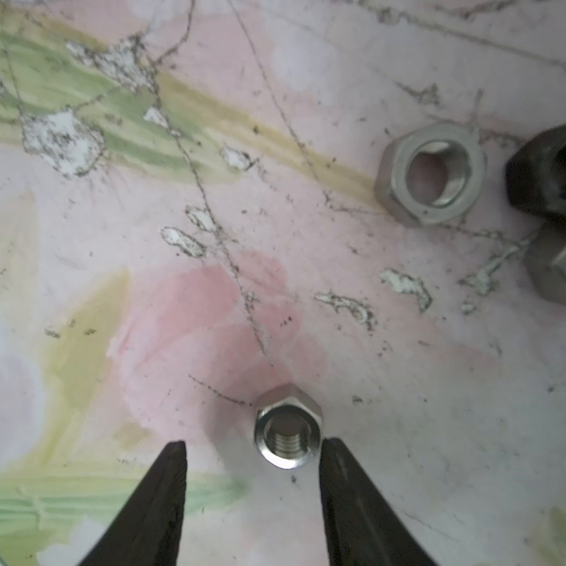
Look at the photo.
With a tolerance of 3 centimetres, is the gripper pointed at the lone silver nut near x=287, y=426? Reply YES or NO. YES
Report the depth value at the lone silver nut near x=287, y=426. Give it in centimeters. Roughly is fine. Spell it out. ten centimetres
